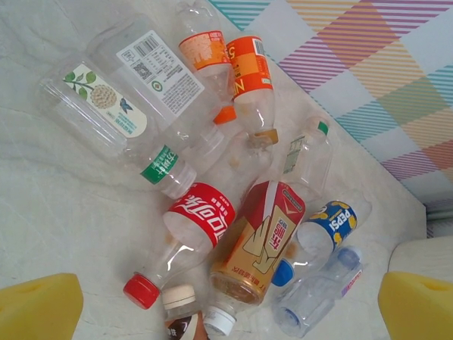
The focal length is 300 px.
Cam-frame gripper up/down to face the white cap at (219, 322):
down
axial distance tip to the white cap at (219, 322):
13 centimeters
